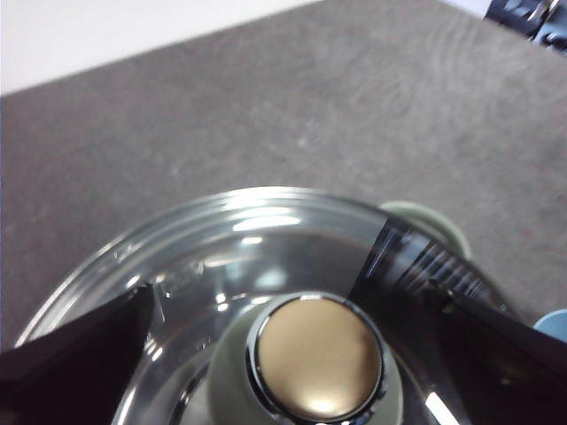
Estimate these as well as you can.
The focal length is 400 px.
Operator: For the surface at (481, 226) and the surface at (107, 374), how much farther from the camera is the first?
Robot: 331 millimetres
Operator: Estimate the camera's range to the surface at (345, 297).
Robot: 246 millimetres
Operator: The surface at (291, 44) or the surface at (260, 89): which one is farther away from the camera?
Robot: the surface at (291, 44)
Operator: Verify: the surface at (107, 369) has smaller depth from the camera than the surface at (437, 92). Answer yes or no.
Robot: yes
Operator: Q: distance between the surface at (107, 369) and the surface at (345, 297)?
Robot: 164 millimetres
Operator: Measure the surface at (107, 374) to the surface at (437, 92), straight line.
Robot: 602 millimetres
